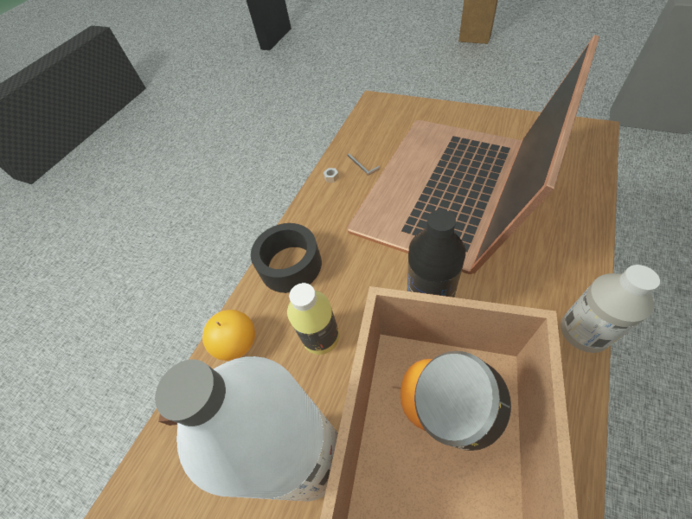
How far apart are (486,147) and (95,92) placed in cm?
221.3

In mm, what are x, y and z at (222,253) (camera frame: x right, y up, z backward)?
(-487, 26, -1417)

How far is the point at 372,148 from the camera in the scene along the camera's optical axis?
74.5 centimetres

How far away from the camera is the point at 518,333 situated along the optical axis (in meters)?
0.416

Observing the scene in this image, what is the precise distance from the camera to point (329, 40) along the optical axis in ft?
7.615

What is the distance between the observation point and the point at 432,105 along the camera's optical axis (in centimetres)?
80.4

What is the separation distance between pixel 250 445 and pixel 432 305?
0.257m

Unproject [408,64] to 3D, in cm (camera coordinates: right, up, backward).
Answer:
(35.7, 111.0, -204.2)

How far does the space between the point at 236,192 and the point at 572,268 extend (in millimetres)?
1390

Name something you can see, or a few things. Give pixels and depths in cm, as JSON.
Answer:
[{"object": "bottle", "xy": [436, 257], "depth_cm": 40.4}]

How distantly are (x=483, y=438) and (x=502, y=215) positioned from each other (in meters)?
0.314

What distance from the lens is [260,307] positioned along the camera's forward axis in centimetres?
56.2

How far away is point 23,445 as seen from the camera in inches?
42.68

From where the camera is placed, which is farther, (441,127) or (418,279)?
(441,127)

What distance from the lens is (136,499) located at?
0.432m

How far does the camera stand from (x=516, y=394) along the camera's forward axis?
0.445 m

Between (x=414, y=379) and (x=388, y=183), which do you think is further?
(x=388, y=183)

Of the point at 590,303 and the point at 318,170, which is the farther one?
the point at 318,170
